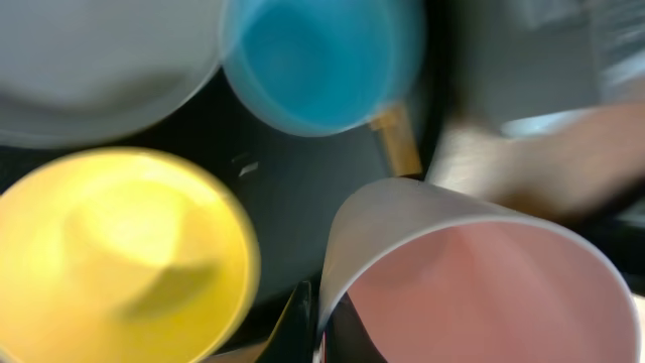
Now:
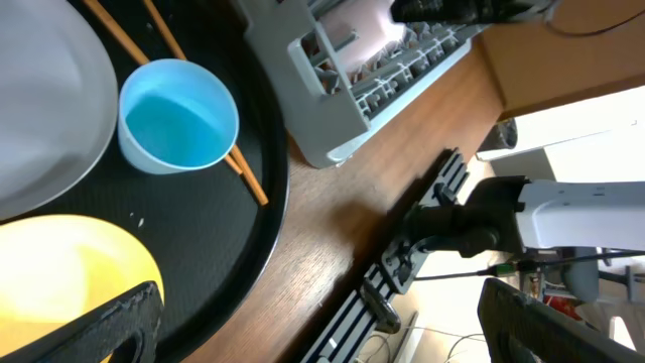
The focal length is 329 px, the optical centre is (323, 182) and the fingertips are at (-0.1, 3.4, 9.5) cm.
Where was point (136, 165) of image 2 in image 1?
[250, 109]
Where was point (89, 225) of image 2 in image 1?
[188, 178]
